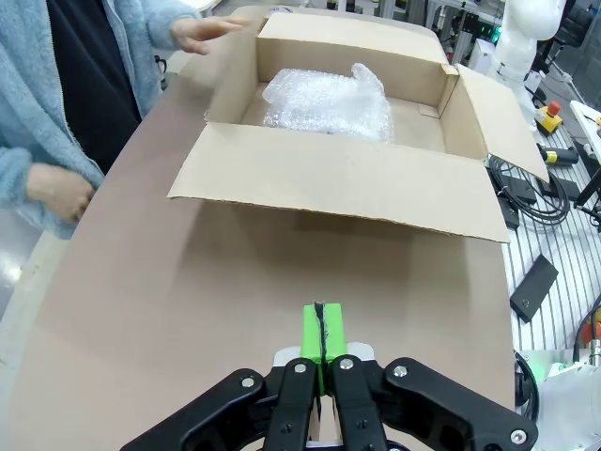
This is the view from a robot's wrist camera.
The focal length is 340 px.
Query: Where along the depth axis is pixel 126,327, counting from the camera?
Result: 344 millimetres
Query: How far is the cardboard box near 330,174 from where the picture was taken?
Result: 332 millimetres
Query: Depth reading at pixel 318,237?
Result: 422 millimetres
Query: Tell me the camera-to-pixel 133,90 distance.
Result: 575 millimetres
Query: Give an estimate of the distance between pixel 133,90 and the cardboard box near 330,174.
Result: 479 millimetres
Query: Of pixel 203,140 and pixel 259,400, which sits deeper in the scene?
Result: Pixel 203,140
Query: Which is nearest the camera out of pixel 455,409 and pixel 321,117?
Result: Pixel 455,409
